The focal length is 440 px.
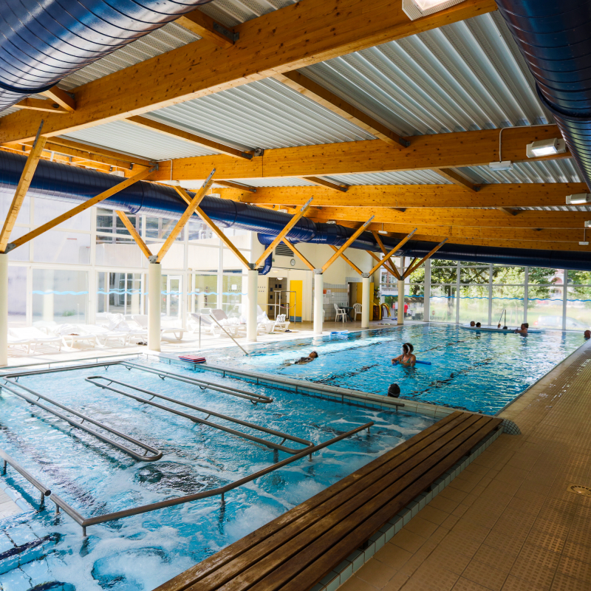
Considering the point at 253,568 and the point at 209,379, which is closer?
the point at 253,568

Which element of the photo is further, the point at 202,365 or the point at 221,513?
the point at 202,365

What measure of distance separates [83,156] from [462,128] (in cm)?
729

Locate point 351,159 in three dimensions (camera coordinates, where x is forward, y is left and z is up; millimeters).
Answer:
(7250, -922, 2242)

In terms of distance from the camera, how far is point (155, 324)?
10664mm

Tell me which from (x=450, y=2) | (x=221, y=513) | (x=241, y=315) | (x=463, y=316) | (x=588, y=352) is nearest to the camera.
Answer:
(x=450, y=2)

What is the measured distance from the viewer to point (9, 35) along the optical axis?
8.25 feet

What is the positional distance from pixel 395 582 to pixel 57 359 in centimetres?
900

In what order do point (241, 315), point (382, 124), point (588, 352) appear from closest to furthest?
point (382, 124), point (588, 352), point (241, 315)

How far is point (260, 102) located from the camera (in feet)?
19.0

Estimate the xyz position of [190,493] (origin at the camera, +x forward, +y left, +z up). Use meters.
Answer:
(4.04, 0.96, -1.83)

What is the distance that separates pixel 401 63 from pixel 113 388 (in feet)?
20.6

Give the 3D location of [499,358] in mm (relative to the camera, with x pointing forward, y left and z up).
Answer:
(11812, -5484, -1702)

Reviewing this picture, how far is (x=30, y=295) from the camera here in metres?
12.0

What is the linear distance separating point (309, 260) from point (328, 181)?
425 inches

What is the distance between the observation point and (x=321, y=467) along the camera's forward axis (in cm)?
466

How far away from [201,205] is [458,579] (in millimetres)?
9725

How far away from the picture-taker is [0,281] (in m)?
7.98

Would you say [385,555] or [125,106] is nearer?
[385,555]

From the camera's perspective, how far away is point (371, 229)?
1800 cm

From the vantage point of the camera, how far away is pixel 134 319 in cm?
1302

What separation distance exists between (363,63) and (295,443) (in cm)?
435

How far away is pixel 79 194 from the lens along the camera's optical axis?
8305 millimetres
